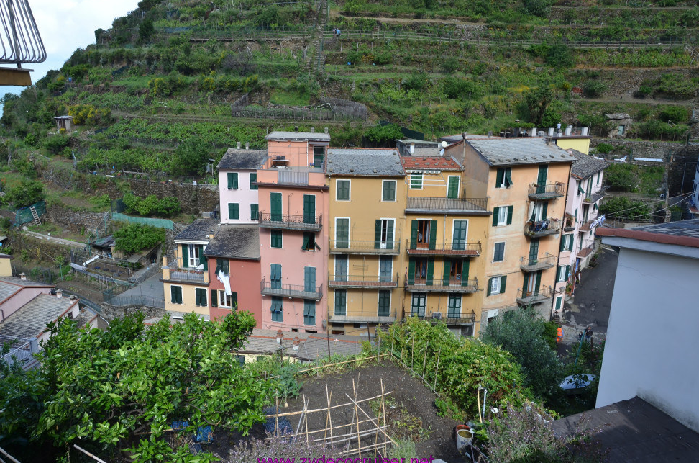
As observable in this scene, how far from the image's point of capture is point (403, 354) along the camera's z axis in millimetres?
14096

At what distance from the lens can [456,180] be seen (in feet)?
73.0

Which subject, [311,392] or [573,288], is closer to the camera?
[311,392]

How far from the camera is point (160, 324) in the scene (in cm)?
949

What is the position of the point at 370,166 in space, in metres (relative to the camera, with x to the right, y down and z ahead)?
(0.96, -2.92, 20.81)

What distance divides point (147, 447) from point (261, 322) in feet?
51.7

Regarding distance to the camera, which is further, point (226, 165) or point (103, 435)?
point (226, 165)

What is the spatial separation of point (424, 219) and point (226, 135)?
23595 millimetres

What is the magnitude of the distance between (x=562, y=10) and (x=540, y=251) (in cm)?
4414

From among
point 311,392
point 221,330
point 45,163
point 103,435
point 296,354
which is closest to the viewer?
point 103,435

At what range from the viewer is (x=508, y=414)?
6.82 meters

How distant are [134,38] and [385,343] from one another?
2517 inches

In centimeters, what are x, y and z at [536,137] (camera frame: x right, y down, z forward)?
(1005, -501, 2477)

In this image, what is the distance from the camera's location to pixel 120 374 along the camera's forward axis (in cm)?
781

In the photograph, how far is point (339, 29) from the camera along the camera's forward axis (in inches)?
2011

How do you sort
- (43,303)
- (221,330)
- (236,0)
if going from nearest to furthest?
(221,330) → (43,303) → (236,0)

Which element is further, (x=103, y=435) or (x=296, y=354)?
(x=296, y=354)

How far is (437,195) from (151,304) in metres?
17.2

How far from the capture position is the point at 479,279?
21626 mm

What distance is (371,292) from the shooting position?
21.8m

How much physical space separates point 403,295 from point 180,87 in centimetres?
3797

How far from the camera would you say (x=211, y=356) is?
315 inches

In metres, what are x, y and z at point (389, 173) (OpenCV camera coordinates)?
(1.76, -2.53, 20.28)
